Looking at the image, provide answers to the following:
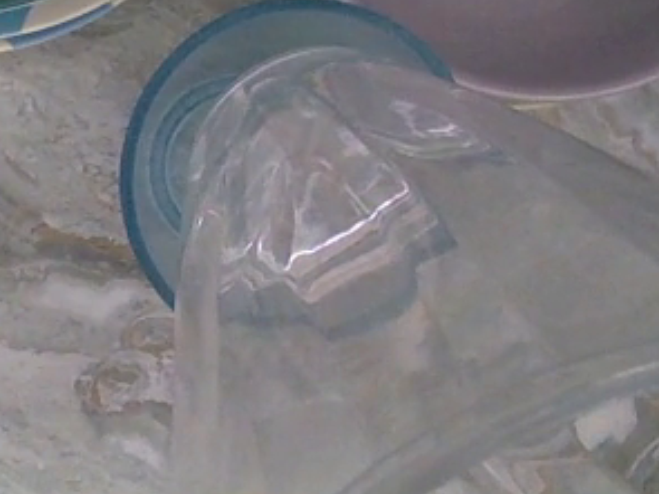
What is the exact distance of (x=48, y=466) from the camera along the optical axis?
33.4 centimetres

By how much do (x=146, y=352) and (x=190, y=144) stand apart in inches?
6.42

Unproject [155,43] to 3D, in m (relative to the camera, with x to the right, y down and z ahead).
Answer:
(-0.066, -0.077, 0.324)

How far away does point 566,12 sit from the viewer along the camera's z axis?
288 millimetres

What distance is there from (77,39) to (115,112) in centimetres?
3.1

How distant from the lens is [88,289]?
0.33 m

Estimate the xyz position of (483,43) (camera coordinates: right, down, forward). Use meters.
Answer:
(0.045, -0.061, 0.273)

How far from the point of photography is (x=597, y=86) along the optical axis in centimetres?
25.6

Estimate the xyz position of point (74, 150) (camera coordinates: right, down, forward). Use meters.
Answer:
(-0.096, -0.036, 0.323)

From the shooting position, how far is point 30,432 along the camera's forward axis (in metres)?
0.33

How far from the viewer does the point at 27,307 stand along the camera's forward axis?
0.33m

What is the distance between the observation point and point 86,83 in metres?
0.32

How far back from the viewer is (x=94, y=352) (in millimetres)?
333

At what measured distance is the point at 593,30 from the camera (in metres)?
0.28

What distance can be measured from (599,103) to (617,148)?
19 millimetres

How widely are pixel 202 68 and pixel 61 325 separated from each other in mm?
171
